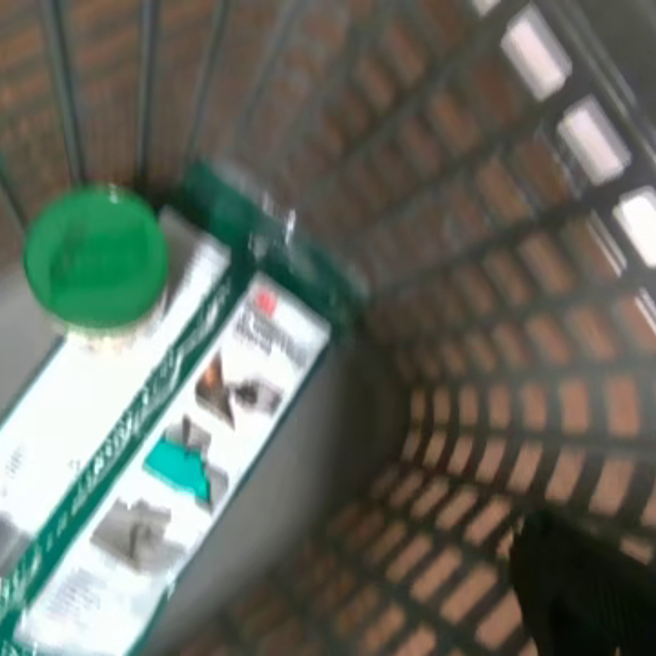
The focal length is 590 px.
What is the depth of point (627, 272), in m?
0.21
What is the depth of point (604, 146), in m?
0.19
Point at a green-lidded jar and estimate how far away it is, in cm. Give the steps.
Location: (95, 248)
Endpoints: (24, 268), (166, 268)
Size in pixels = 166 − 24 = 142 px
Actual size ≈ 6.4 cm
Distance from the camera = focal length × actual size ÷ size in pixels = 590 × 6.4 ÷ 142 = 26.6 cm
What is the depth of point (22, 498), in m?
0.32
